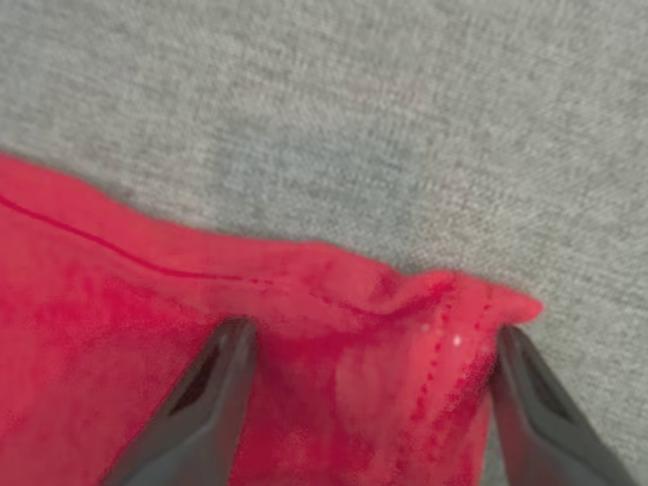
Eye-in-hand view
**Question:** distance the spot at x=434, y=320 and the spot at x=588, y=77
Report lengths in cm. Roughly is fine. Return JSON.
**Answer:** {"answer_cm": 5}

**Question:** Camera-to-spot at x=204, y=350 range, in cm? Roughly is fine. Return JSON.
**Answer:** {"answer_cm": 9}

**Question:** The spot at x=172, y=197 — depth, in cm? Roughly is fine. Return JSON.
**Answer:** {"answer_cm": 10}

**Question:** Need depth of the spot at x=588, y=77 from the camera. Report lengths in cm. Roughly is fine. Return JSON.
**Answer:** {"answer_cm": 9}

